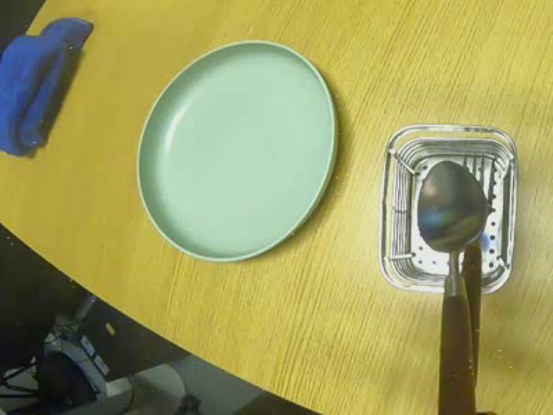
Looking through the camera, the pale green plate located at x=237, y=147 is about 415 mm away.
The distance of the pale green plate located at x=237, y=147 from point x=535, y=27 is about 287 mm.
The camera depth at point x=344, y=285 is 362 mm.
From the lens, point x=423, y=343 is about 328 mm away.
From the lens, point x=524, y=185 is about 304 mm away.
